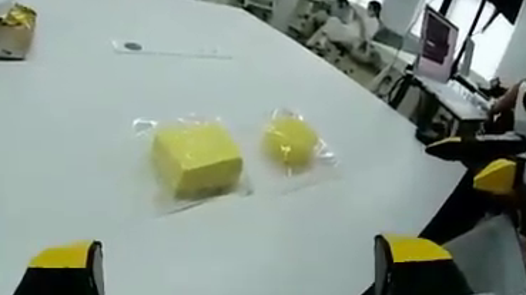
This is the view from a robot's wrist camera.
Grasp planning: width of the rounder block at 291,140?
=> 0.079 m
Given the squarer block at 196,157 and the yellow packet at 9,32, return the one farther from the camera.
=> The yellow packet
Work out how far the rounder block at 291,140 is from the camera's viewpoint.
=> 0.424 m
